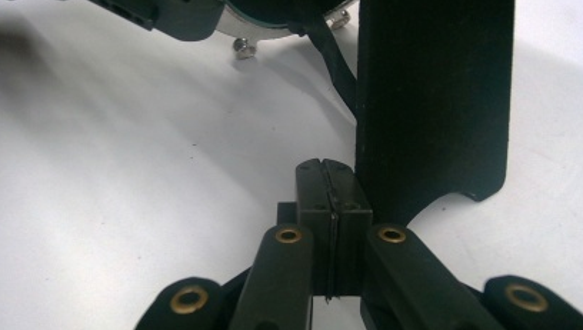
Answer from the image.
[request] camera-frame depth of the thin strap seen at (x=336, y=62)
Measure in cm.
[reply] 14 centimetres, roughly.
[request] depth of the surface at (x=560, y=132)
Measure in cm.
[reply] 14 centimetres, roughly.
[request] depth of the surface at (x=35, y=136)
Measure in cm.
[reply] 14 centimetres, roughly.
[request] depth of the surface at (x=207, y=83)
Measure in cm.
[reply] 15 centimetres, roughly.
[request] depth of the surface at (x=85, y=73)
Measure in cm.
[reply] 16 centimetres, roughly.
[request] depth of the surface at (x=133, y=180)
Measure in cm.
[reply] 12 centimetres, roughly.
